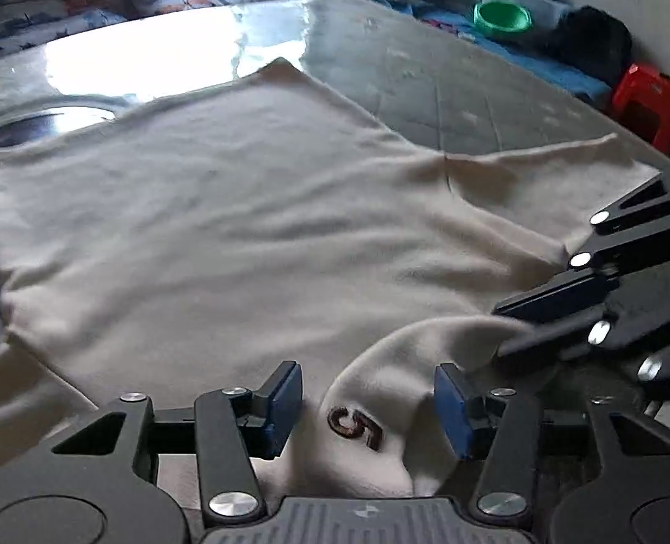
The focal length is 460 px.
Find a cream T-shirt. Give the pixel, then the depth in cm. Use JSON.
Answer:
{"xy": [242, 208], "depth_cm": 25.4}

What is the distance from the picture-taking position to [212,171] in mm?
276

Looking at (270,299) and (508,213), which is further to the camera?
(508,213)

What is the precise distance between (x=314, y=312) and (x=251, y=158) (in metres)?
0.132

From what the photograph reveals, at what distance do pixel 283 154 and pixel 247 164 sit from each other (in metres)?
0.026

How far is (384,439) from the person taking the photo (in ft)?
0.505

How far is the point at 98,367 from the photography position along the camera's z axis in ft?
0.556

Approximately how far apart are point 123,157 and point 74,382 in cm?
17.6

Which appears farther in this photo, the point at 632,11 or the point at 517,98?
the point at 632,11

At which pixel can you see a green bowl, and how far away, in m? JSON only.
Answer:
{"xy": [503, 18], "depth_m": 1.671}

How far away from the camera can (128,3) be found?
1.477 meters

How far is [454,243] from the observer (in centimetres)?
24.5

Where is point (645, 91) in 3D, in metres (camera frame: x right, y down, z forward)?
(1.179, -0.694, 1.355)

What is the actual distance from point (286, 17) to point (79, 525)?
0.663m

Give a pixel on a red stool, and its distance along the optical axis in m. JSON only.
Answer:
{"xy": [651, 103], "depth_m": 1.362}

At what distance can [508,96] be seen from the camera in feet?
1.496

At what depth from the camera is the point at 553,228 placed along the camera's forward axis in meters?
0.261

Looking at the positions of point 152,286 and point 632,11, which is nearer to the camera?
point 152,286

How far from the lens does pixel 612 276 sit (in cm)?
15.7

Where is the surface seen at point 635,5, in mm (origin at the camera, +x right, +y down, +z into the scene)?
(1284, -1161, 1413)
